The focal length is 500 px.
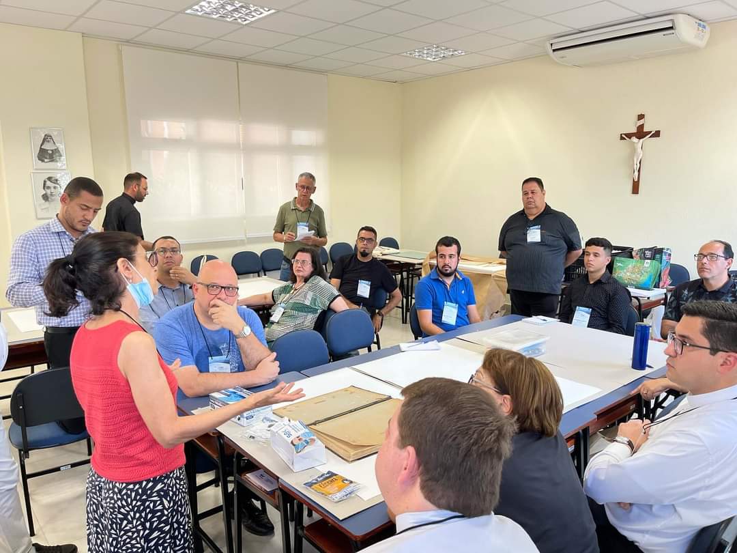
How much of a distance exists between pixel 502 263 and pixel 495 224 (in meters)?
1.11

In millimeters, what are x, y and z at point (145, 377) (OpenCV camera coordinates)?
(-589, 265, 1325)

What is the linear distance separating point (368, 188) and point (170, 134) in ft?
10.4

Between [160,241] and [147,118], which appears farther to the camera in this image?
[147,118]

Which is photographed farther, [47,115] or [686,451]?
[47,115]

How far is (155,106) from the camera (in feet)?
19.4

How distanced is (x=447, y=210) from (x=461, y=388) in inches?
275

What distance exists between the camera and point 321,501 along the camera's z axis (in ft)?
4.66

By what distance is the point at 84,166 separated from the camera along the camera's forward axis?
5375mm

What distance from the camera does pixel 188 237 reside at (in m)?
6.35

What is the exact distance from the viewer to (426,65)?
271 inches

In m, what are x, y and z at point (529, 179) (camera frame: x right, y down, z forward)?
(1.37, -0.82, 4.27)

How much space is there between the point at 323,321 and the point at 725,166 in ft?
14.5

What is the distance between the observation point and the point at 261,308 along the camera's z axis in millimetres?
4094

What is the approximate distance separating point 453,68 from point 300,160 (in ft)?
8.23

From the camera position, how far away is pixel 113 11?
4.57m

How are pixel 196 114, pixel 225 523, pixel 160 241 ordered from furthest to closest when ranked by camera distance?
pixel 196 114
pixel 160 241
pixel 225 523

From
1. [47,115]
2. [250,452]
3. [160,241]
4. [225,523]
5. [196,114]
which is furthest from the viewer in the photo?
[196,114]

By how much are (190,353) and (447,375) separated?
1.18 metres

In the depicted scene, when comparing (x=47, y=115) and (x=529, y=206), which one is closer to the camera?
(x=529, y=206)

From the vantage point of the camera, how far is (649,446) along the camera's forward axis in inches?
59.3

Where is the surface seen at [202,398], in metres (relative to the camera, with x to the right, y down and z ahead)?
(-0.70, 0.51, 2.11)

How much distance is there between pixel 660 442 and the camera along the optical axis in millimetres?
1478
